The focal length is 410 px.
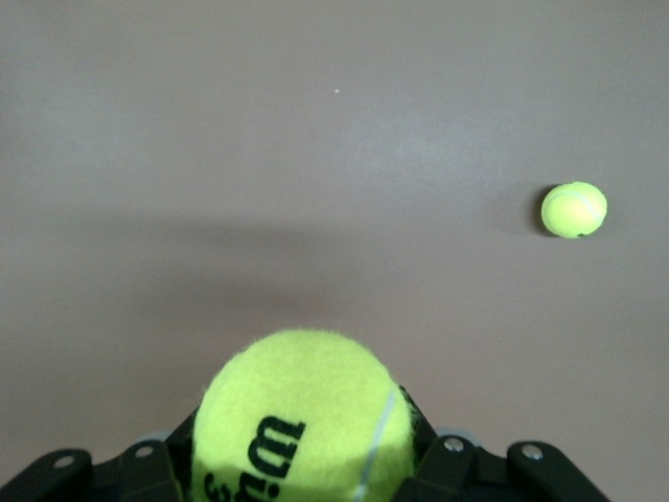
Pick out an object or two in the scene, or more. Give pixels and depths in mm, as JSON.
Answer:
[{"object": "small yellow ball", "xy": [574, 209], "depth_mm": 464}]

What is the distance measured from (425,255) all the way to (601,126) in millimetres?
264

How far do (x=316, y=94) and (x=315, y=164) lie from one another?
0.276 feet

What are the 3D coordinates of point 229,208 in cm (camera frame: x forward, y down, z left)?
(52.0, -5.7, 13.8)

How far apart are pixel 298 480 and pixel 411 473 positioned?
30mm

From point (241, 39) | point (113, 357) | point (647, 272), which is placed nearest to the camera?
point (241, 39)

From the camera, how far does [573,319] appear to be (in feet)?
1.742

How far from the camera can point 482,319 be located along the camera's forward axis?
53.4 centimetres

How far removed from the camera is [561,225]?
1.571 feet

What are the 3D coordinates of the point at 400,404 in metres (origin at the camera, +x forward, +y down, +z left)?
(0.116, 0.043, -0.018)

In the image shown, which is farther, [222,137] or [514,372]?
[514,372]

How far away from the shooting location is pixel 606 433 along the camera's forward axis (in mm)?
556

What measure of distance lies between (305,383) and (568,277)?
519 millimetres

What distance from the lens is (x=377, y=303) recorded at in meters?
0.535

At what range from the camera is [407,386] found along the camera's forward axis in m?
0.553

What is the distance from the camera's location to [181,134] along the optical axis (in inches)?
19.93

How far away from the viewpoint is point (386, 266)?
1.728ft

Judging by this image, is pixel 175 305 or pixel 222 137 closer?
pixel 222 137
